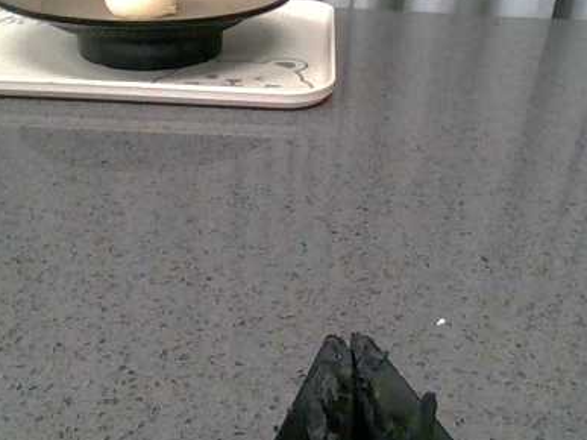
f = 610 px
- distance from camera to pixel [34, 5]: 44.3 centimetres
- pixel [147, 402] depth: 18.1 centimetres
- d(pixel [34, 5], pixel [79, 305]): 31.7 centimetres
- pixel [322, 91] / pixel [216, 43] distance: 11.3 centimetres
